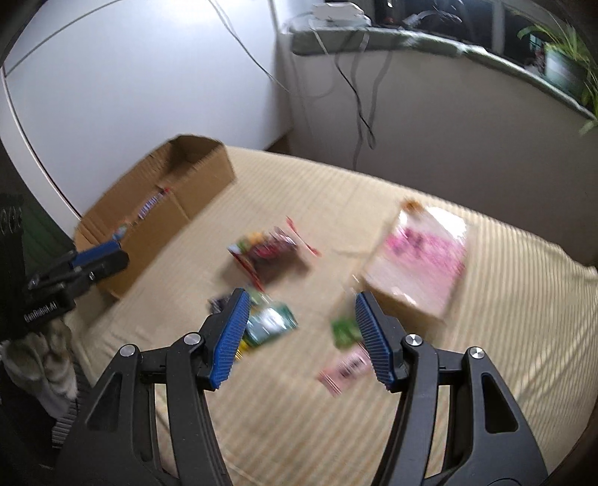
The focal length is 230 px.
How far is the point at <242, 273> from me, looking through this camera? 234 mm.
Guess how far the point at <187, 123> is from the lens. 392 mm.
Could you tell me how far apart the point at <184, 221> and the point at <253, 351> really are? 193 mm.
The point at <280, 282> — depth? 222 mm.
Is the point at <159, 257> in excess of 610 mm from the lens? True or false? False.
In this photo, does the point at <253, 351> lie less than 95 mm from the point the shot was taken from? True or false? False.
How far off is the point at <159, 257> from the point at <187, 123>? 295 mm.
